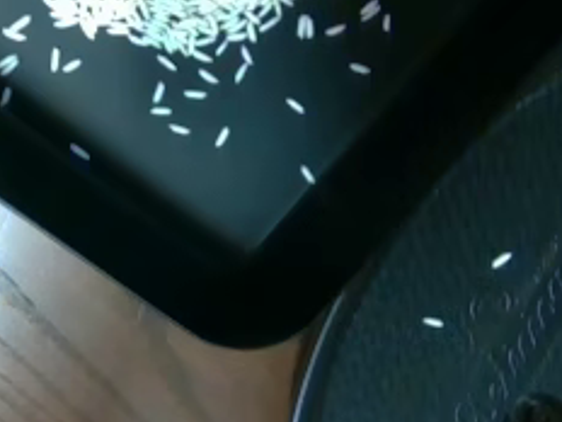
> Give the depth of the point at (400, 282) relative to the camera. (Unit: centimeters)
26.7 centimeters
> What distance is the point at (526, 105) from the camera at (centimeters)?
25.5 centimeters
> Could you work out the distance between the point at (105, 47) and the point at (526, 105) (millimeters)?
131 millimeters
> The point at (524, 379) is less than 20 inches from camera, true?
Yes
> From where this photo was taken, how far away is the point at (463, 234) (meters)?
0.266 meters
